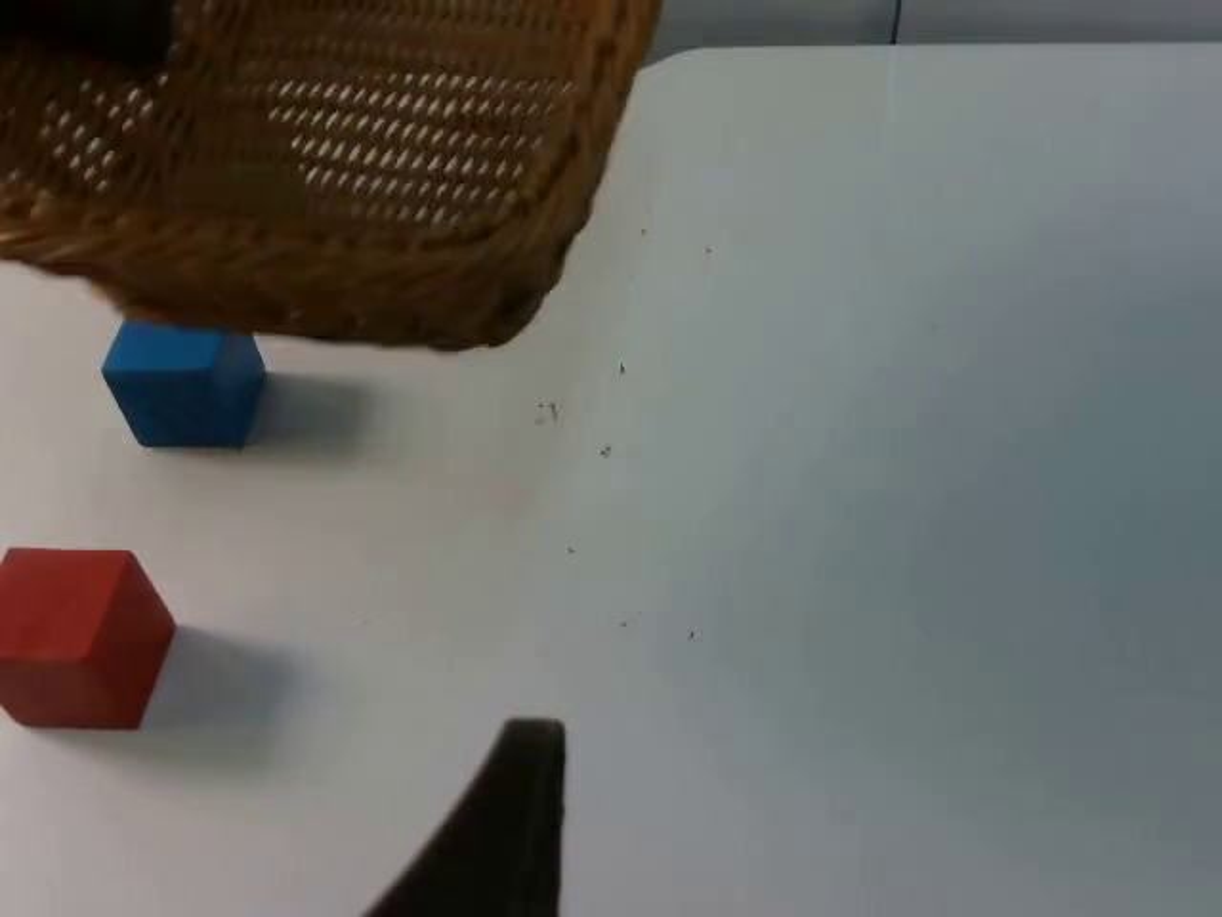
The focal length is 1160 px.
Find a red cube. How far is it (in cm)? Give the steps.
Pixel: (75, 633)
Edges: (87, 551), (87, 728)
Size in the image = 728 - 551 = 177 px
Actual size ≈ 6.8 cm
Depth = focal length × actual size / size in the image = 1160 × 6.8 / 177 = 44.6 cm
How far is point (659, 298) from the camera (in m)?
0.59
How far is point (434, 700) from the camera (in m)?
0.45
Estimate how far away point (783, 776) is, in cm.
41.6
